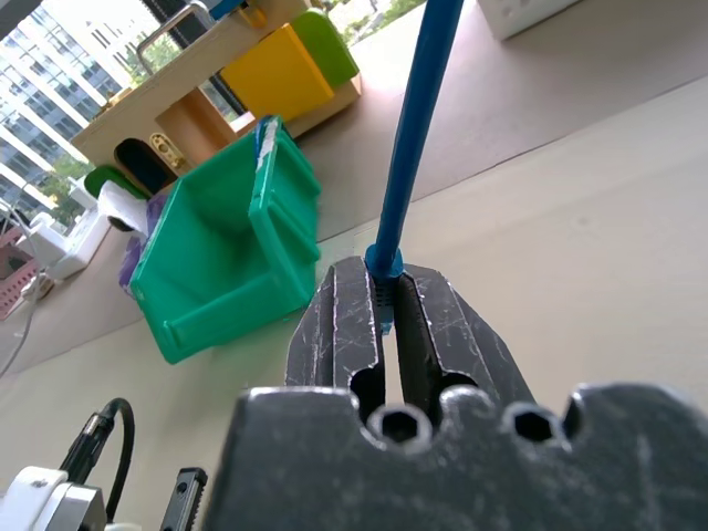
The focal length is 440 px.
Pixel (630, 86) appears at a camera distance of 28 cm.
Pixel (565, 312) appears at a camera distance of 20 cm.
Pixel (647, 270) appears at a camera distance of 20 cm.
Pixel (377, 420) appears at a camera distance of 5 cm.
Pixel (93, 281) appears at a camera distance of 63 cm.
